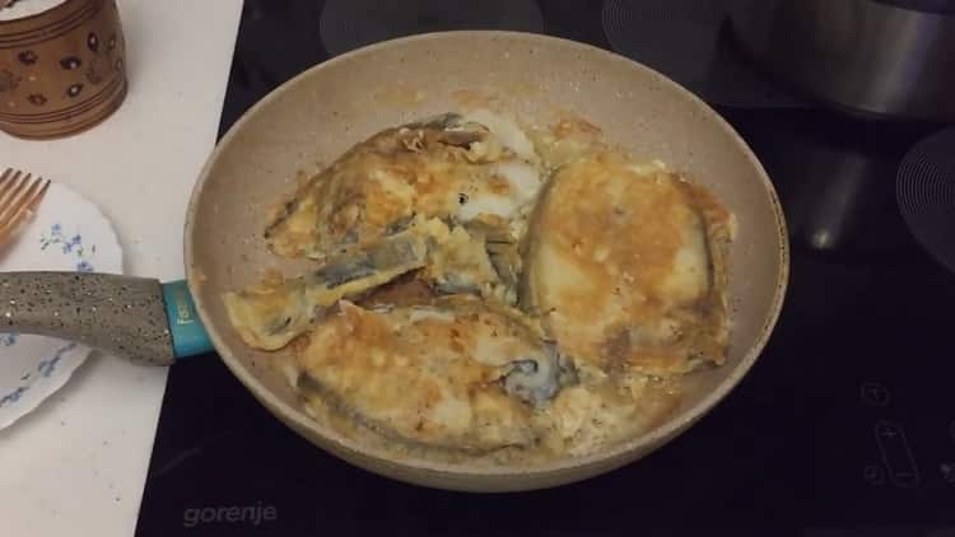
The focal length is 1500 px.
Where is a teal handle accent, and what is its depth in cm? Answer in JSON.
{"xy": [185, 321], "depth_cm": 70.1}
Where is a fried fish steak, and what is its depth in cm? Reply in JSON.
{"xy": [433, 373], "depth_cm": 68.0}
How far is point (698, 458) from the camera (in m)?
0.708
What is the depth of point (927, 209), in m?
0.817
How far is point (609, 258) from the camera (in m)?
0.740
